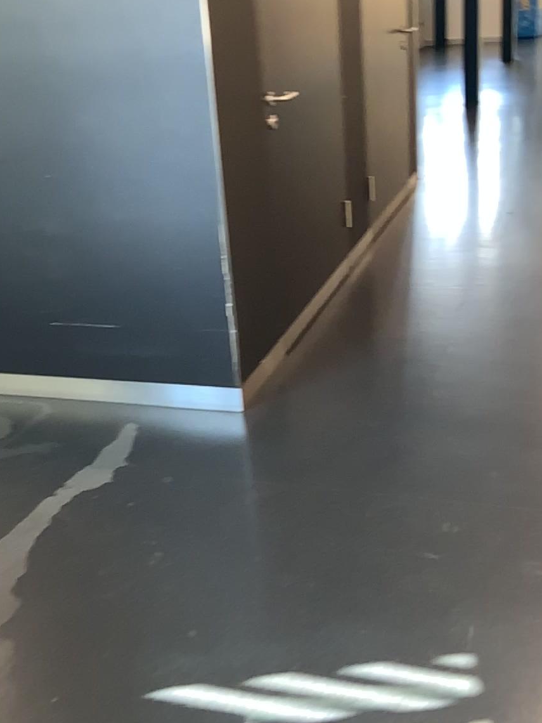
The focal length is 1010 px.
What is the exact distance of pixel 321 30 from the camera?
4767 mm

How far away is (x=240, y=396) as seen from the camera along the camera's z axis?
371 centimetres

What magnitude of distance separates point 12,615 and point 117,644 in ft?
1.05

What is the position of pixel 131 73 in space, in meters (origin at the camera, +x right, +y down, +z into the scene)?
(-0.45, -0.92, 3.20)

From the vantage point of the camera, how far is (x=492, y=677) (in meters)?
2.25

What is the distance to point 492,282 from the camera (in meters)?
4.64

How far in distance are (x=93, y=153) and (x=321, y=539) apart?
1495 mm

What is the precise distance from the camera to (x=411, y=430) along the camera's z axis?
134 inches

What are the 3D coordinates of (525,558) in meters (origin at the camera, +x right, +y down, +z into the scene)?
(0.66, 0.51, 2.66)

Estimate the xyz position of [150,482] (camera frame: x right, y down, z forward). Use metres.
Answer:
(-0.38, 0.38, 3.20)

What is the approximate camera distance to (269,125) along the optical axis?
4052 mm

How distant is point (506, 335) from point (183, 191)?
152 centimetres

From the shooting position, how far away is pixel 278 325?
4.25 meters

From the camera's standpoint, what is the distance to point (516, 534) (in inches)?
109

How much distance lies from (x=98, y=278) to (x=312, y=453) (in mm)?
979

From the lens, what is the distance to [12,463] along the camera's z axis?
133 inches
